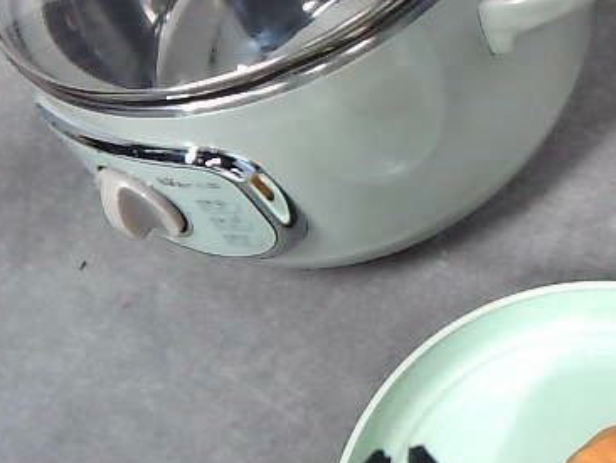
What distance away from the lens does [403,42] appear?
0.251 meters

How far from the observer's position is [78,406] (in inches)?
15.43

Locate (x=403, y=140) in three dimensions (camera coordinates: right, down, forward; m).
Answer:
(0.035, -0.033, 0.279)

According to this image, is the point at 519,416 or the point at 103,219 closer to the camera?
the point at 519,416

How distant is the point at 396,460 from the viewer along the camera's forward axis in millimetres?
301

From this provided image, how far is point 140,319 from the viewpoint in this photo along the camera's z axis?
1.324 ft

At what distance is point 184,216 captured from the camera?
31.7 centimetres

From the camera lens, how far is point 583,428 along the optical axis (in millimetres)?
287

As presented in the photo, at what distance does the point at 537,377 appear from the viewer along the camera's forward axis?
0.987 ft

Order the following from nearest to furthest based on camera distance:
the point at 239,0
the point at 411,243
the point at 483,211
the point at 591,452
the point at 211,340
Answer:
the point at 591,452 < the point at 411,243 < the point at 483,211 < the point at 211,340 < the point at 239,0

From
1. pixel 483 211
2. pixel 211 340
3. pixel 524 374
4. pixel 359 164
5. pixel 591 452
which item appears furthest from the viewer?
pixel 211 340

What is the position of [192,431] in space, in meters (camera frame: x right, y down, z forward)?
(-0.054, 0.094, 0.359)

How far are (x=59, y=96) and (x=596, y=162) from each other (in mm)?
230

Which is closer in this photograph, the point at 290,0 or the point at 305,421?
the point at 305,421

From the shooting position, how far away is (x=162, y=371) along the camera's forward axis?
383 mm

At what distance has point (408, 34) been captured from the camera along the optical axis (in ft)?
0.819

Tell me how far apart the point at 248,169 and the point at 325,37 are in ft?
0.193

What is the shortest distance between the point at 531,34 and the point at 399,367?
0.450ft

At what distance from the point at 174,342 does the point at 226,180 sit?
5.23 inches

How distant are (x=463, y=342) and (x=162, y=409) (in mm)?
154

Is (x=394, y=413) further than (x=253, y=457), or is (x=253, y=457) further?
(x=253, y=457)

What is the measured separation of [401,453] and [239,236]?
0.110 metres

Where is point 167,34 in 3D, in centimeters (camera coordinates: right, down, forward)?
(-7.3, -10.4, 42.7)
